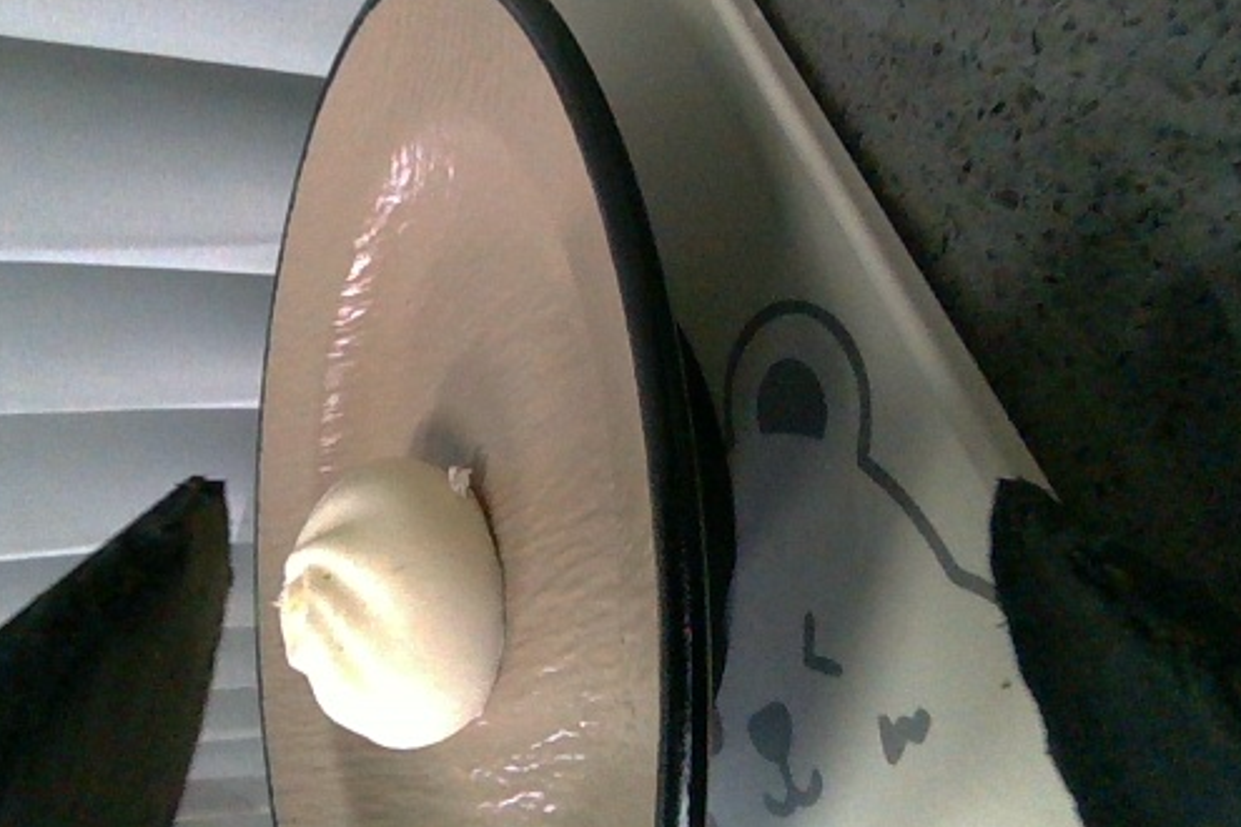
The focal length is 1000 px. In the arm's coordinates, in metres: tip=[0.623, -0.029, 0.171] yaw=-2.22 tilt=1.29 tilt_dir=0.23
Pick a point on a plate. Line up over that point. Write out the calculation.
Plate: at (472, 317)
Where the gripper would land: (654, 507)
Error right in the picture ≈ -0.113 m
Error up in the picture ≈ 0.031 m
Picture right, in the arm's axes = (cos(yaw), sin(yaw)) = (cos(-2.22), sin(-2.22)) = (-0.605, -0.797)
Picture up, in the arm's axes = (-sin(yaw), cos(yaw)) = (0.797, -0.605)
Move = error right · picture right + error up · picture up = -0.113 · (-0.605, -0.797) + 0.031 · (0.797, -0.605) = (0.093, 0.071) m
Target = tip + move = (0.623, -0.029) + (0.093, 0.071) = (0.716, 0.042) m
Distance to move = √(0.093² + 0.071²) = 0.117 m
Lined up already (within 0.02 m)? 0.117 ≥ 0.02, so no
